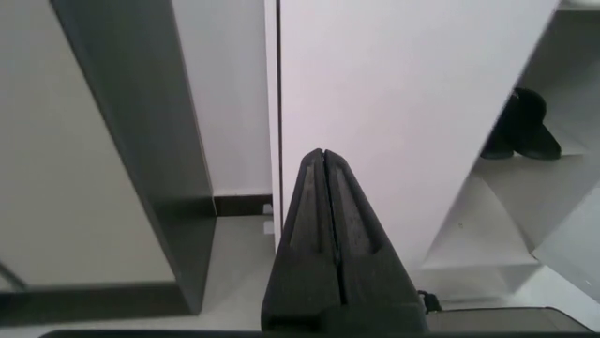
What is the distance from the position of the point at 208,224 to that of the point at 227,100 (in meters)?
0.344

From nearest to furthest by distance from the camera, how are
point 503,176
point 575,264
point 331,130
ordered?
point 331,130 → point 575,264 → point 503,176

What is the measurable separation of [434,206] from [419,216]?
0.101 feet

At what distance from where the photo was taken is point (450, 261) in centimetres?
66.9

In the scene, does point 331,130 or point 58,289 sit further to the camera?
point 58,289

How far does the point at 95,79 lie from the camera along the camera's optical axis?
331 millimetres

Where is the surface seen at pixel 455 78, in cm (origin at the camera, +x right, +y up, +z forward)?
(18.2, 11.0, 35.8)

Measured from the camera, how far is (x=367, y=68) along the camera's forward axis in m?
0.340

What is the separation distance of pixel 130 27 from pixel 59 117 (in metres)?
0.149

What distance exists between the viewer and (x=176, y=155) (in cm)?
59.1

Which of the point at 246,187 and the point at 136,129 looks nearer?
the point at 136,129

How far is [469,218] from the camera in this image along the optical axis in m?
0.744

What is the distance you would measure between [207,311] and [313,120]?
0.603 metres

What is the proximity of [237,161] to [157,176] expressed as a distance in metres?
0.344

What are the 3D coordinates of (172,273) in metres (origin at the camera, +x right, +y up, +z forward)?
(-0.240, -0.192, 0.593)

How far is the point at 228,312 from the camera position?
761mm

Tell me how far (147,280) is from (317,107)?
0.485 metres

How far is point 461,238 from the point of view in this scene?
0.708 meters

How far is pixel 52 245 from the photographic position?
1.682 feet

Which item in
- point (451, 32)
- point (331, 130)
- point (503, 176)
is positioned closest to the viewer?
point (451, 32)

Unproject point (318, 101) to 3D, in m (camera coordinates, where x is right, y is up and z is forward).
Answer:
(0.023, 0.083, 0.363)

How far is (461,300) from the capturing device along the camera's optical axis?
78.4cm

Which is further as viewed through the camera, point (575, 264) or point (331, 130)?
point (575, 264)
